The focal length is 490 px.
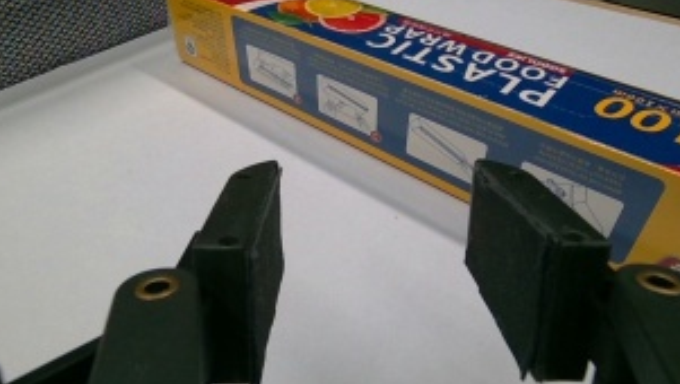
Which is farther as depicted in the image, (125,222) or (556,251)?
(125,222)

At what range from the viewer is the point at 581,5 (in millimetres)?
408

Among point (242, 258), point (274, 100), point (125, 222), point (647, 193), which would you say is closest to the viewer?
point (242, 258)

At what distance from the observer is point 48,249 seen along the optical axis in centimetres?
20.3

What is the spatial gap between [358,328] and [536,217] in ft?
0.374

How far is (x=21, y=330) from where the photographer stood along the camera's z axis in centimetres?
17.5

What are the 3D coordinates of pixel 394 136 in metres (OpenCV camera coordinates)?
(0.026, -0.026, 0.232)

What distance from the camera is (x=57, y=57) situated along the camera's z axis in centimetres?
29.3

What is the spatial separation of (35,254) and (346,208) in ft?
0.433

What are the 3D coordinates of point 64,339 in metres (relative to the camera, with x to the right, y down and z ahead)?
(-0.097, 0.052, 0.173)

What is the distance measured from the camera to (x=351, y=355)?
6.84 inches

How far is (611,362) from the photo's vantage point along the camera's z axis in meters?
0.071

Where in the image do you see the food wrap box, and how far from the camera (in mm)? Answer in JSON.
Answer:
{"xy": [489, 107], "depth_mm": 191}

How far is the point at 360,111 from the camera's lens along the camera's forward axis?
239mm

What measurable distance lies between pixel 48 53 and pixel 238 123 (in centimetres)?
12.7

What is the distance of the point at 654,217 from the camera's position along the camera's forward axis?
16.9 cm

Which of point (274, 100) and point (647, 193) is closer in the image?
point (647, 193)
